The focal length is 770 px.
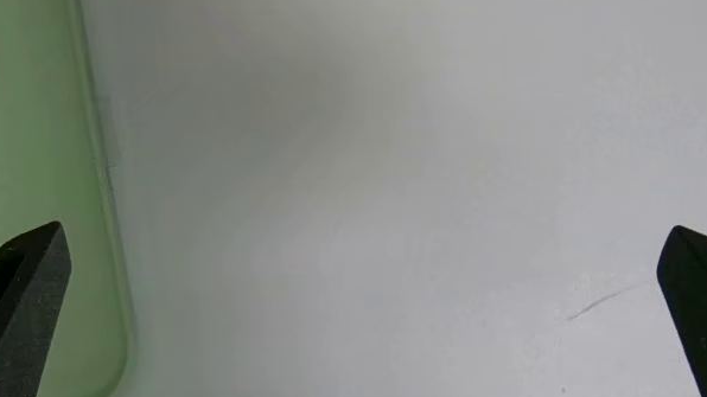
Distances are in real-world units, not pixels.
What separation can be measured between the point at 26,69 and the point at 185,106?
7.4cm

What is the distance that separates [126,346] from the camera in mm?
341

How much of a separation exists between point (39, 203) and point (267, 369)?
0.420ft

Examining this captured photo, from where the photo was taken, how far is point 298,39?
1.095 feet

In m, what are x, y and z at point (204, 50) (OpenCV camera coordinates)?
(-0.065, -0.063, 0.336)

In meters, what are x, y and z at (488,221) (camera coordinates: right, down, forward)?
(0.056, 0.010, 0.331)

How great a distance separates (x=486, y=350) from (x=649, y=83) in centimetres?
12.7

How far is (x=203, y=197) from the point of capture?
338 mm

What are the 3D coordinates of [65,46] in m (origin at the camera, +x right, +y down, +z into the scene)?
(-0.127, -0.067, 0.339)

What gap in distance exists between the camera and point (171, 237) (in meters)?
0.34

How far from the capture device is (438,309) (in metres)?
0.33

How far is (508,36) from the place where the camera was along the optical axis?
1.079 ft

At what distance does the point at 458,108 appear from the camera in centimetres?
33.0

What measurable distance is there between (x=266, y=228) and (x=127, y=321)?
0.253 feet

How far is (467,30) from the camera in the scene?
0.33 m

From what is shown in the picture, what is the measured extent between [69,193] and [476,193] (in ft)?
0.59

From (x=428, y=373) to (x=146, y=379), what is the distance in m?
0.13

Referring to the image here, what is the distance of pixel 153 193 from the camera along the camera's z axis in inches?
13.36
